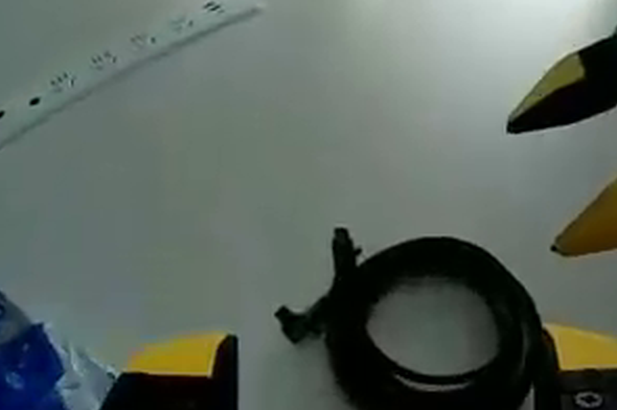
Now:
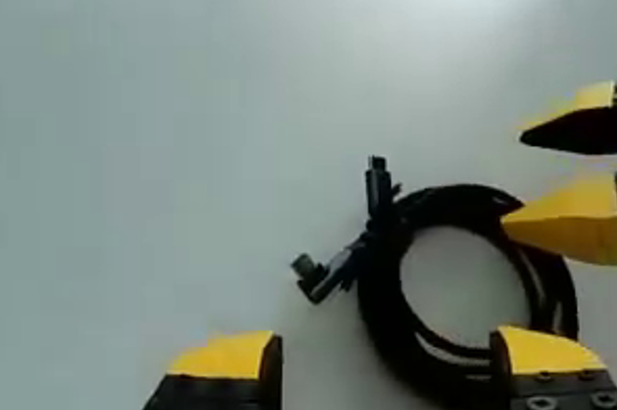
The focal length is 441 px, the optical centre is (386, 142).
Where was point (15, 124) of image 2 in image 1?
[368, 71]
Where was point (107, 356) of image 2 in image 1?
[464, 155]
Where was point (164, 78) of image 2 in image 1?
[439, 55]
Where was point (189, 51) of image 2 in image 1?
[444, 44]
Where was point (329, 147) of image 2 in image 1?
[528, 83]
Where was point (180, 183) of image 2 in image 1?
[471, 93]
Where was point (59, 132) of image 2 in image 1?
[397, 75]
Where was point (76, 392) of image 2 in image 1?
[452, 170]
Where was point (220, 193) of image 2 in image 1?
[490, 98]
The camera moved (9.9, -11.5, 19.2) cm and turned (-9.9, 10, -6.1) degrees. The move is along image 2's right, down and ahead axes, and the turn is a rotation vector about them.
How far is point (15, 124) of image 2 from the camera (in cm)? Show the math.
In image 1: (368, 71)
Lens distortion: too large to triangulate
Estimated depth: about 14.5 cm
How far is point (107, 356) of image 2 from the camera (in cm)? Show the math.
In image 1: (464, 155)
Lens distortion: too large to triangulate
Estimated depth: about 11.6 cm
